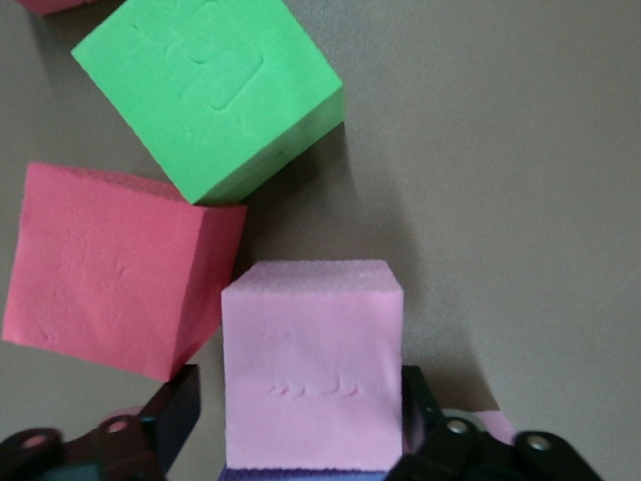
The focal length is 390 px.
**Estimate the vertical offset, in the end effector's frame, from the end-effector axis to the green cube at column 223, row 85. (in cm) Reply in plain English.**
11.4 centimetres up in the tool frame.

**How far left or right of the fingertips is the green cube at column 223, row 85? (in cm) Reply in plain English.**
Close to 2.0 centimetres to the left.

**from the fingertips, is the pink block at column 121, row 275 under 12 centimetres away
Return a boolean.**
true

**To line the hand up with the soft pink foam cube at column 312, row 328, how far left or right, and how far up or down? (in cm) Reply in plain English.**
Jog 0.7 centimetres to the right and 3.6 centimetres up.

